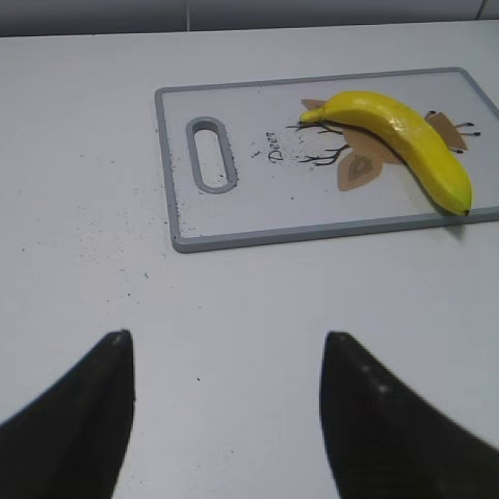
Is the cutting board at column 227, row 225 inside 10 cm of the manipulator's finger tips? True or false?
false
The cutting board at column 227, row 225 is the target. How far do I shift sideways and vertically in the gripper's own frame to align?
right: 0.3 cm, down: 7.5 cm
